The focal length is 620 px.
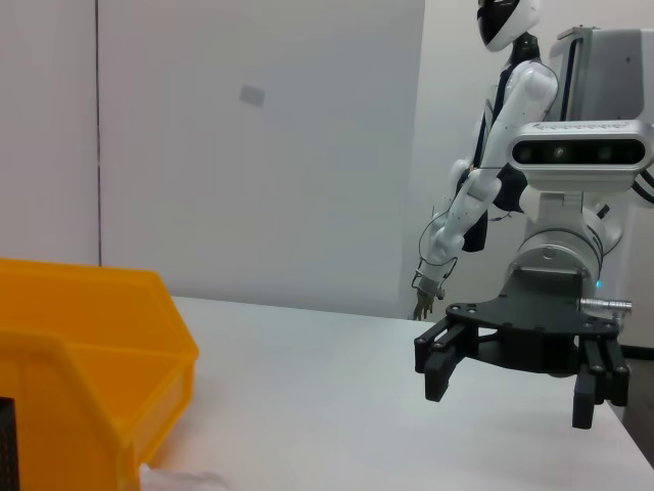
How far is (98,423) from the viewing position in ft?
1.135

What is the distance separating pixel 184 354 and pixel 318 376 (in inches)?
6.47

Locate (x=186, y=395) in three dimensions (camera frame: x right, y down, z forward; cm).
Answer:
(-9.9, 10.9, 46.3)

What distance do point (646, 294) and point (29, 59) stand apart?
2.530 m

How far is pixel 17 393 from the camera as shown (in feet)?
1.150

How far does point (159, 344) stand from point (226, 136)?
0.383 meters

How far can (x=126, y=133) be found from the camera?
798 millimetres

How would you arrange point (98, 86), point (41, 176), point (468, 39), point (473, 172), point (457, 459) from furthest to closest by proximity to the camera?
point (468, 39), point (473, 172), point (98, 86), point (41, 176), point (457, 459)

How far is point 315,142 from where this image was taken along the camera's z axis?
2.554ft

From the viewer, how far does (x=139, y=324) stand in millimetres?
467

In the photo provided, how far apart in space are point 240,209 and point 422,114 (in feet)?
5.964

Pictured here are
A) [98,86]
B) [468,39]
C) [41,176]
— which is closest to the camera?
[41,176]

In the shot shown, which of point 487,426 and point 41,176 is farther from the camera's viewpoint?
point 41,176

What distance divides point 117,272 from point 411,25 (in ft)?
1.556

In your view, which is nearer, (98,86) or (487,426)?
(487,426)

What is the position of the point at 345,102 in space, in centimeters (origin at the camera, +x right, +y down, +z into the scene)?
(3.1, -17.9, 76.6)

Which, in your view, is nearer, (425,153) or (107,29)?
(107,29)

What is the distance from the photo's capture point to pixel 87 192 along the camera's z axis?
794 mm

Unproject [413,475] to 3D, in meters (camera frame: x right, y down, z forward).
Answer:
(0.065, 0.160, 0.441)

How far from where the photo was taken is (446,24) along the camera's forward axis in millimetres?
2378

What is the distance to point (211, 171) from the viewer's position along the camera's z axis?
0.798 m

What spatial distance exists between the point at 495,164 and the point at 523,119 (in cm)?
14.4

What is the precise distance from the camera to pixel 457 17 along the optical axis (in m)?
2.369
